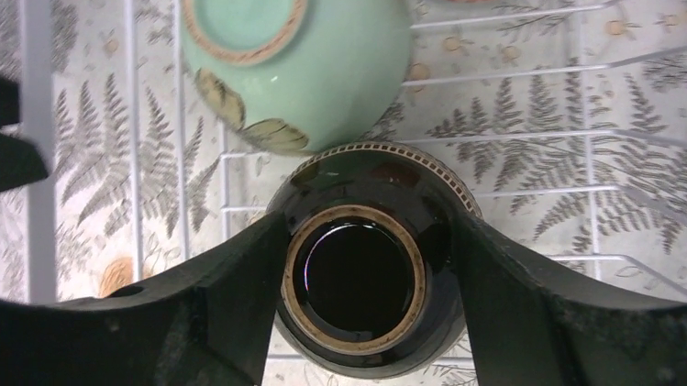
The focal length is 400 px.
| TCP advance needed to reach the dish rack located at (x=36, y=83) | 26 mm |
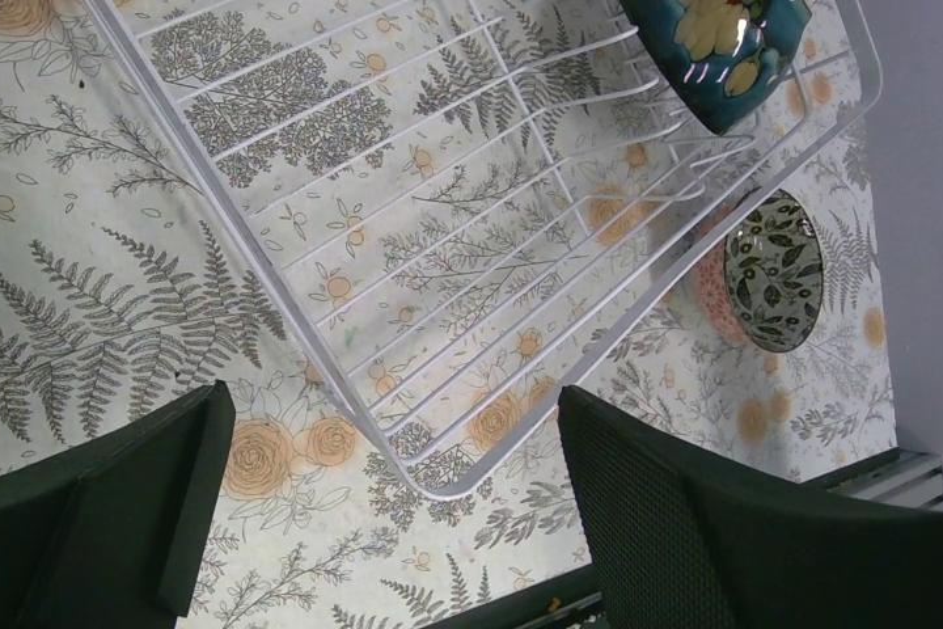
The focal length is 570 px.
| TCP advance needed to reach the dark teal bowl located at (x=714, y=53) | 222 mm |
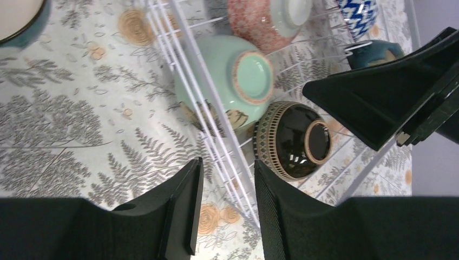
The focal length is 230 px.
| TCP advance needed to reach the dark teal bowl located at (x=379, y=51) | 235 mm |
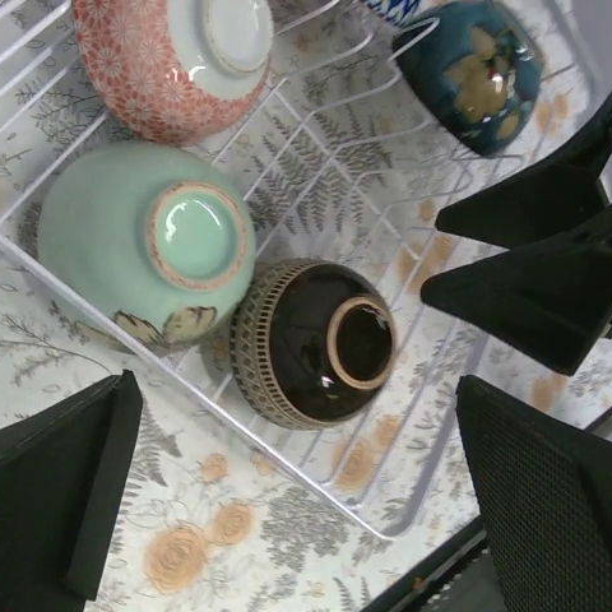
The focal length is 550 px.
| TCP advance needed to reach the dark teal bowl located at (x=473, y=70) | 275 mm |
